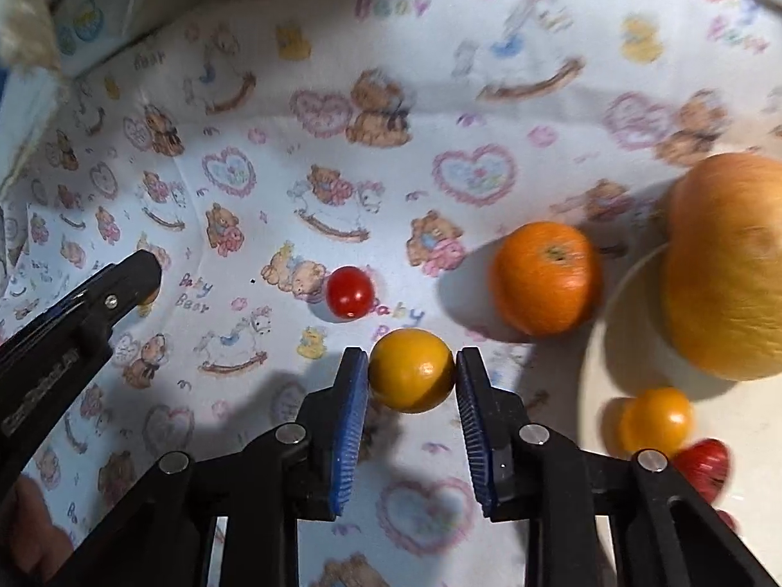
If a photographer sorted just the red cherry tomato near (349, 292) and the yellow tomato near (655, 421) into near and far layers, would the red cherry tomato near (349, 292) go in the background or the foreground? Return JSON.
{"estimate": "the background"}
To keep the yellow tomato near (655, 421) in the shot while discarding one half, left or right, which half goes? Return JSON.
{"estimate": "left"}
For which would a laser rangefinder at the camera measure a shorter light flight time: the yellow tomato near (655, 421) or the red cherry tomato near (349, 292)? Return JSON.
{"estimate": "the yellow tomato"}
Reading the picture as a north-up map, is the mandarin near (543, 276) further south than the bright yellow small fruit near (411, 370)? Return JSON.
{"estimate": "no"}
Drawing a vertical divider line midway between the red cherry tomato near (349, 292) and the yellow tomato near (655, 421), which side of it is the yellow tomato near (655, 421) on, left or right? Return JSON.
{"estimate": "right"}
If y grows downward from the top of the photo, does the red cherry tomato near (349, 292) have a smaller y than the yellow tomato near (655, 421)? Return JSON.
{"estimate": "yes"}
